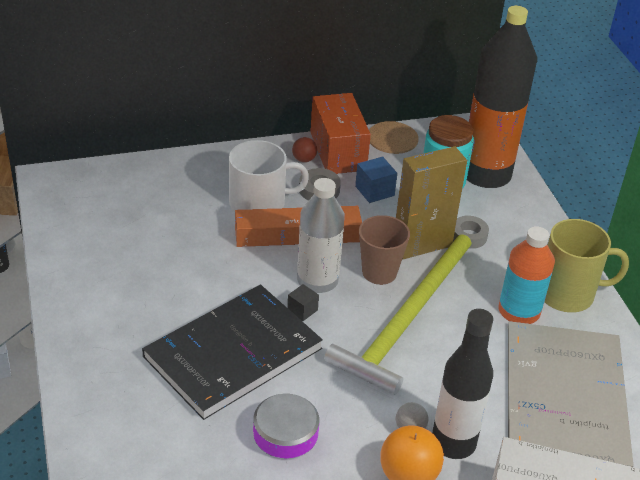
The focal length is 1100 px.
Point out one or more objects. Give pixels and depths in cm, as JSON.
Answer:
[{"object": "ball", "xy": [412, 415], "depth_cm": 141.9}]

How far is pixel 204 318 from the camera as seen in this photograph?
5.110 feet

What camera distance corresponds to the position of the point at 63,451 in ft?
4.582

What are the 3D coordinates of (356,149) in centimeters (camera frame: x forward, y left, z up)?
(182.4, -6.0, 15.0)

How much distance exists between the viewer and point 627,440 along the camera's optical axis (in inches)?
56.95

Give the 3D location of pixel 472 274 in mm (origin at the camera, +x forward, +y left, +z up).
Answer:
(1683, -233, -53)

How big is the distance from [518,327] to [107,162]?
0.734 metres

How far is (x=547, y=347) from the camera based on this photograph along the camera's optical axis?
1.564m

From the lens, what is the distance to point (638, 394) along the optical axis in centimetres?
152.0

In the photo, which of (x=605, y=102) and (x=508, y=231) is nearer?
(x=508, y=231)

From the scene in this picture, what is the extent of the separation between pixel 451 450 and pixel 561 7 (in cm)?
292.7

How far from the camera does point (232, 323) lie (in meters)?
1.553

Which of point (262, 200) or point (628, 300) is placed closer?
point (262, 200)

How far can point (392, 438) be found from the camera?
4.463ft

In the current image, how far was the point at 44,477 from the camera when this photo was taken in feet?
7.794

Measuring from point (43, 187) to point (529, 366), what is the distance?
0.823 m

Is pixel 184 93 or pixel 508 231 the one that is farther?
pixel 184 93

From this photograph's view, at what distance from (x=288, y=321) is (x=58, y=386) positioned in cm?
32.8
